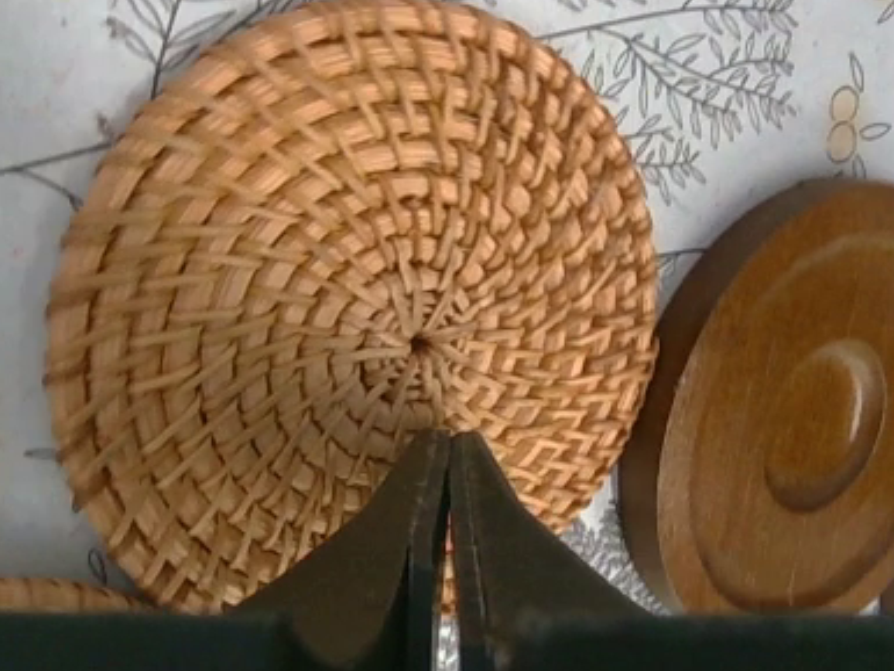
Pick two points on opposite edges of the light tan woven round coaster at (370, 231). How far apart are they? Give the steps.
Actual span ≈ 9.8 cm
Opposite edges: (49, 357), (648, 216)
Span in pixels = √((648 - 49)² + (357 - 216)²) = 615 px
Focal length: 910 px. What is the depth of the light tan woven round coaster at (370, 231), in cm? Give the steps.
Distance = focal length · actual span / span in pixels = 910 · 9.8 / 615 = 14.5 cm
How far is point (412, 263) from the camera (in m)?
0.140
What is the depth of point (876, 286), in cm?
20.1
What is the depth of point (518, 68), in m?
0.140
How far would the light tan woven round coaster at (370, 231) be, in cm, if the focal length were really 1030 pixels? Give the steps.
Distance = focal length · actual span / span in pixels = 1030 · 9.8 / 615 = 16.4 cm
